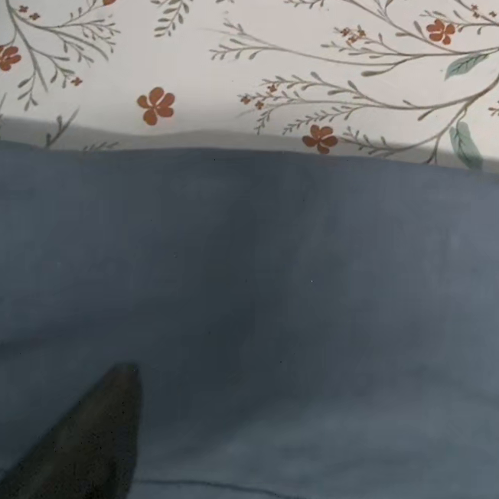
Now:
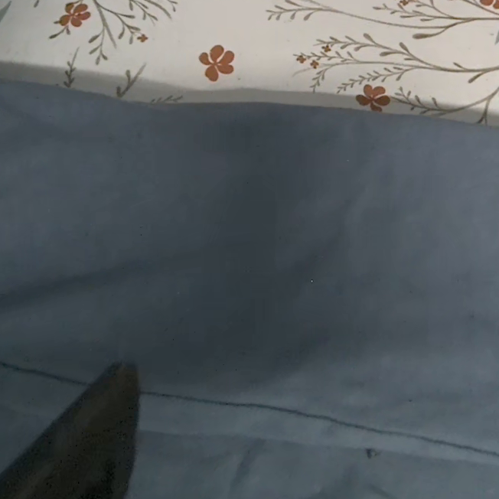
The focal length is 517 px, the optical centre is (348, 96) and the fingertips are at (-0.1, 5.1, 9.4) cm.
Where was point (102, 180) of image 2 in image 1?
[23, 237]
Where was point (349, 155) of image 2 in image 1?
[292, 200]
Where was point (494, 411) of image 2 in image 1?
[444, 472]
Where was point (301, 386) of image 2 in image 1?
[237, 456]
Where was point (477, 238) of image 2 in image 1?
[427, 284]
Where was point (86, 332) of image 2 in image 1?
out of view
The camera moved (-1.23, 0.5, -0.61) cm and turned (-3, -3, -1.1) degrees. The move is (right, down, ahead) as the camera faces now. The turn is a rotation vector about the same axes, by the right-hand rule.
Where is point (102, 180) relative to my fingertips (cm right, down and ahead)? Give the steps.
Match in image 1: (23, 237)
Lens distortion: small
Without the rotation = (23, 237) rotated by (3, 3, 1.1) degrees = (61, 199)
Disparity in x = 61 − 102 = -41 px
Pixels from centre = 61 − 348 = -287 px
Depth = (focal length × move right − pixels from centre × move ahead) / disparity = (517 × (-1.23) − (-287) × (-0.61)) / (-41) = (-635.91 − 175.07) / (-41) = -810.98 / (-41) = 19.8 cm
Right of the camera ≈ -9.4 cm
Down from the camera ≈ 3.0 cm
Offset = (right, down, depth) − fingertips = (-9.4, 3.0, 19.8) − (-0.1, 5.1, 9.4) = (-9.3, -2.1, 10.4) cm
Between the fingers? no
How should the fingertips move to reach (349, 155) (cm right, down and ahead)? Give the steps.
Match in image 1: (292, 200)
Lens distortion: small
Without the rotation = (292, 200) rotated by (3, 3, 1.1) degrees = (318, 171)
Disparity in x = 318 − 349 = -31 px
Pixels from centre = 318 − 348 = -30 px
Depth = (focal length × move right − pixels from centre × move ahead) / disparity = (517 × (-1.23) − (-30) × (-0.61)) / (-31) = (-635.91 − 18.3) / (-31) = -654.21 / (-31) = 21.1 cm
Right of the camera ≈ 0.0 cm
Down from the camera ≈ 2.2 cm
Offset = (right, down, depth) − fingertips = (0.0, 2.2, 21.1) − (-0.1, 5.1, 9.4) = (0.1, -2.9, 11.7) cm
Between the fingers? no
